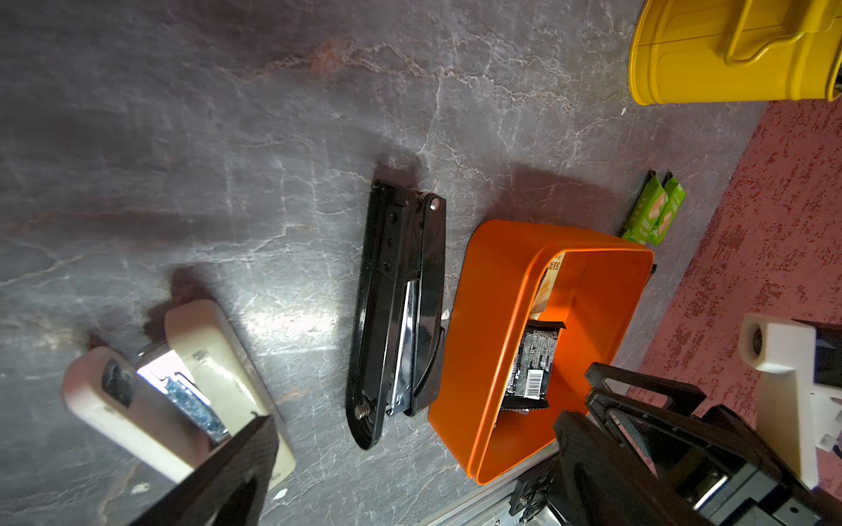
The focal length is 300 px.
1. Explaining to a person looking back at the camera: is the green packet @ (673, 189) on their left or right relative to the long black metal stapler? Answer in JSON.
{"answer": "left"}
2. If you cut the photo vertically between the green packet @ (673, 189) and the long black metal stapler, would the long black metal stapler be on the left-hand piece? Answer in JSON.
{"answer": "yes"}
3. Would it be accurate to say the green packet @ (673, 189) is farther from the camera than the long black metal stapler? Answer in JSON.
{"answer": "yes"}
